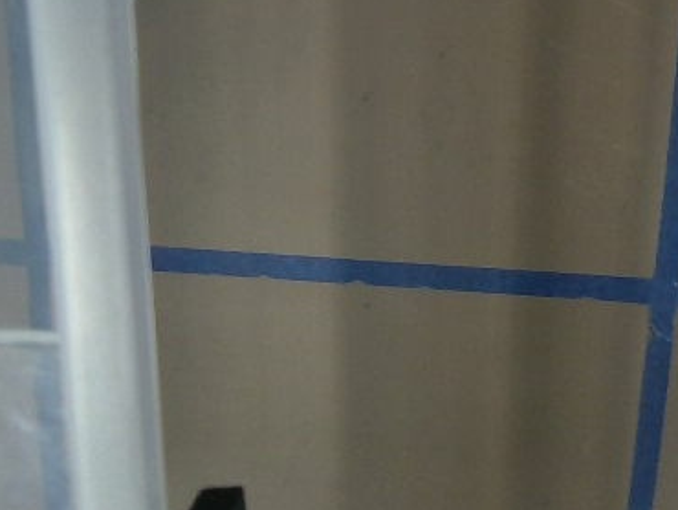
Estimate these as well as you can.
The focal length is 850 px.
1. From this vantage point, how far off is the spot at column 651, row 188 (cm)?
29.8 centimetres
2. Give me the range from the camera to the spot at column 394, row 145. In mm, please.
309 millimetres
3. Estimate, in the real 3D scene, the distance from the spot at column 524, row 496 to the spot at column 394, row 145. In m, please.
0.151 metres
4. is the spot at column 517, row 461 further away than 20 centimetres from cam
Yes
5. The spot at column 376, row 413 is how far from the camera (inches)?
13.5 inches
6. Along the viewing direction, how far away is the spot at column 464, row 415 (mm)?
337 millimetres
